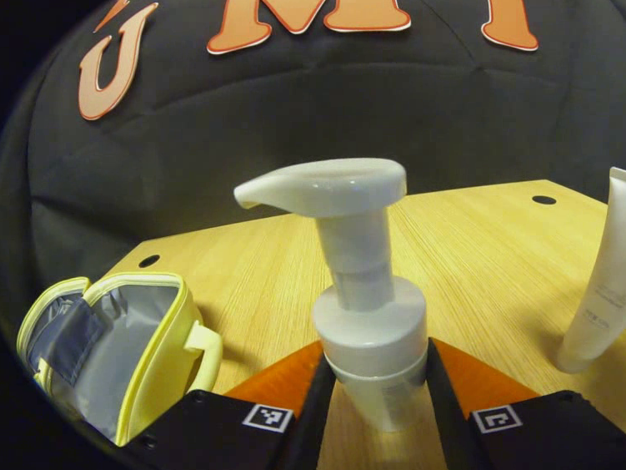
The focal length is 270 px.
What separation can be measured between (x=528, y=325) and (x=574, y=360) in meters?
0.073

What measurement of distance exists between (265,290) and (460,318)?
0.243 m

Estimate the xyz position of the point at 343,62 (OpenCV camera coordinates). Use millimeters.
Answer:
(31, -357, 393)

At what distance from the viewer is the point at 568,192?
1.354ft

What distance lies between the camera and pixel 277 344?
25.4 centimetres

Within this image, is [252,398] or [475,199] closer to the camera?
[252,398]

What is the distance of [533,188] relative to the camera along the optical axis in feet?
1.570

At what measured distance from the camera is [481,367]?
3.49 inches

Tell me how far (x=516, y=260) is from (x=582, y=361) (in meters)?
0.197

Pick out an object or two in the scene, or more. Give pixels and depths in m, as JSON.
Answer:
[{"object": "wooden table", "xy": [482, 263], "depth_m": 0.285}]

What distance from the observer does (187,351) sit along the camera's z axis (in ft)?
0.721

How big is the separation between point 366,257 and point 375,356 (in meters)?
0.044

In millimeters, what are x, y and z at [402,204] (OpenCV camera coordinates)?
(183, -72, 527)

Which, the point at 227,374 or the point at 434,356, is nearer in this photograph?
the point at 434,356

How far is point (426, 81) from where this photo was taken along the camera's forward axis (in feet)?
1.345

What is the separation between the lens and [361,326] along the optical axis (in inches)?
3.61

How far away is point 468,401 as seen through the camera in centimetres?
6.7

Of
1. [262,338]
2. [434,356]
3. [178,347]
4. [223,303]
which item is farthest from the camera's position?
[223,303]
